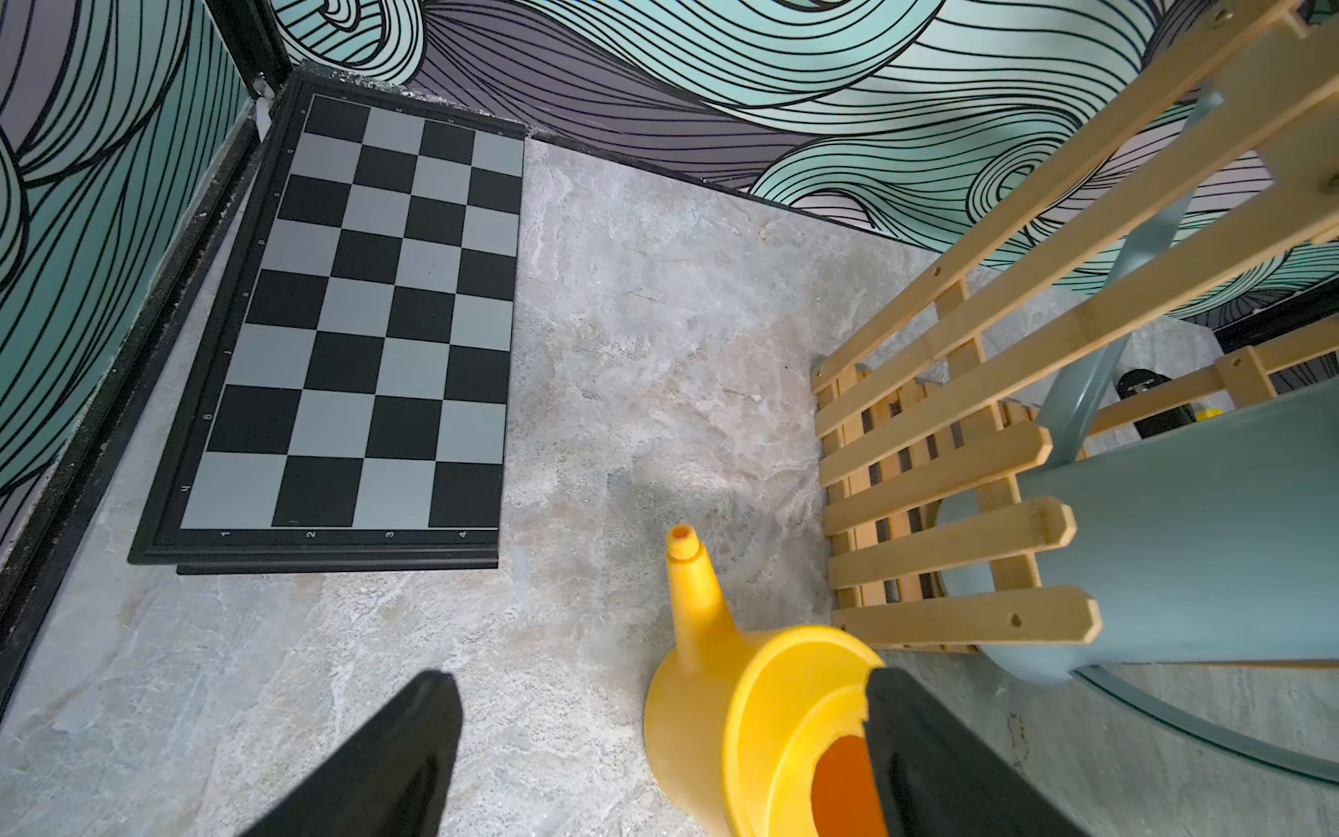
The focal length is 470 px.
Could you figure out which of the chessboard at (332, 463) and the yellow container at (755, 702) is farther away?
chessboard

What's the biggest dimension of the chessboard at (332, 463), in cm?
31.5

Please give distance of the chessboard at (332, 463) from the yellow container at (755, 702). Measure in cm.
23.9

